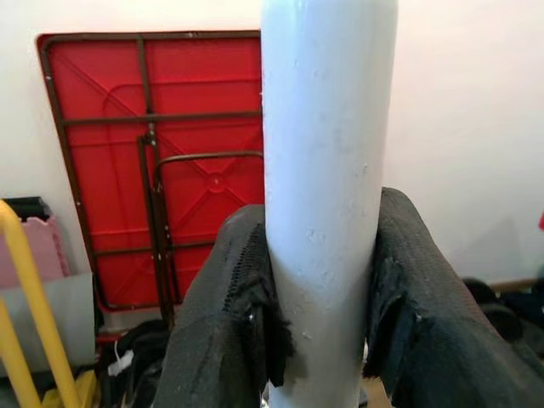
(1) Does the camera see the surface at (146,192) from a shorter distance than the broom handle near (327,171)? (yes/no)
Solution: No.
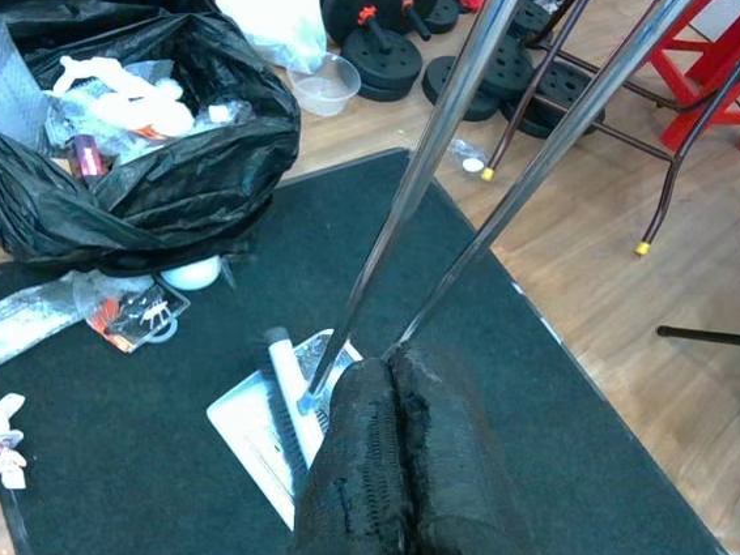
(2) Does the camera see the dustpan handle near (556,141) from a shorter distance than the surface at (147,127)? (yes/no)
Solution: Yes.
